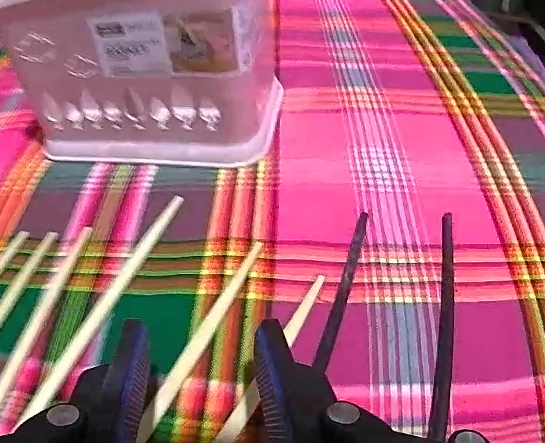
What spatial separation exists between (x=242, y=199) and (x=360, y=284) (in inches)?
2.86

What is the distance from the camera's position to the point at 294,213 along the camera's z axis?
203mm

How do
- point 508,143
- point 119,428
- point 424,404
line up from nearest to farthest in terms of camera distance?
point 119,428 → point 424,404 → point 508,143

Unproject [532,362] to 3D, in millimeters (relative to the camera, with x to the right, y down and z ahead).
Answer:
(110, 56, 146)

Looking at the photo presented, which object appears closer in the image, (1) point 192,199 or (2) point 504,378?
(2) point 504,378

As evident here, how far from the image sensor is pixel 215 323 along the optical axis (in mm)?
164

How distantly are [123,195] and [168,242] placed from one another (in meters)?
0.044

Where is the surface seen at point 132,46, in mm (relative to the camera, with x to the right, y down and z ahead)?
(-64, -84, 183)

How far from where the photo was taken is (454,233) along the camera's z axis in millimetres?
192

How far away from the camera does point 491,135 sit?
0.239 meters

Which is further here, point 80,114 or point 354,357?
point 80,114

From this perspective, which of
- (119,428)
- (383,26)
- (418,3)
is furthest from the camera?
(418,3)

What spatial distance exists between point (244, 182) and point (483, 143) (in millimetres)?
147

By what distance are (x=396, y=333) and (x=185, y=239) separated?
0.103 metres

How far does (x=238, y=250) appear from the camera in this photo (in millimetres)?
190

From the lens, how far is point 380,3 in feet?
1.294

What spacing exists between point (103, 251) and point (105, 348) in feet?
0.171

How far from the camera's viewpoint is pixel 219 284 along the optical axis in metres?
0.178

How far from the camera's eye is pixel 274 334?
0.116 meters

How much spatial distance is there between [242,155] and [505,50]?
0.900ft

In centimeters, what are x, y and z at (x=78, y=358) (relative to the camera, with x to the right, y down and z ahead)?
(-7.7, 5.6, 15.5)

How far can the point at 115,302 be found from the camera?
17.3cm

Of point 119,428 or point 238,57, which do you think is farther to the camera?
point 238,57
